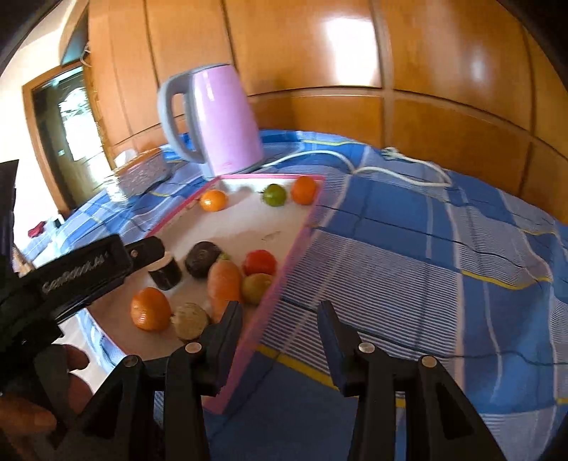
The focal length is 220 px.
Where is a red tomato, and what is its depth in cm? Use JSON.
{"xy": [259, 261], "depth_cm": 18.8}
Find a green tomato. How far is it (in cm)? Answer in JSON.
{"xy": [275, 194], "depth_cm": 28.0}
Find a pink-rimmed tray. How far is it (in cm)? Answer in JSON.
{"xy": [249, 225], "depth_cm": 27.3}
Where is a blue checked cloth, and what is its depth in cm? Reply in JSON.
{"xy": [458, 274], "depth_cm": 17.4}
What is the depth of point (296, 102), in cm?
45.2
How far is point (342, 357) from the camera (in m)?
0.072
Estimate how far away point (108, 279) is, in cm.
7.6
